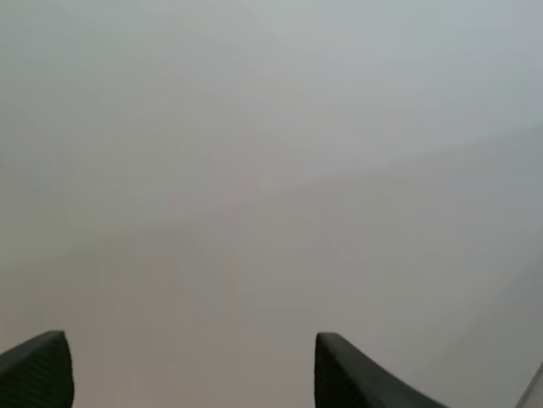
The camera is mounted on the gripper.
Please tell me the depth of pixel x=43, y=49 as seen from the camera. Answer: 17.6in.
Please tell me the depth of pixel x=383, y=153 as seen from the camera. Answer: 19.1in.
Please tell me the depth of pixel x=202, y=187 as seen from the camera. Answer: 18.9in.
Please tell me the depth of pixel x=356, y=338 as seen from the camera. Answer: 20.8in.
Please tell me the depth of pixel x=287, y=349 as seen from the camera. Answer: 20.6in.
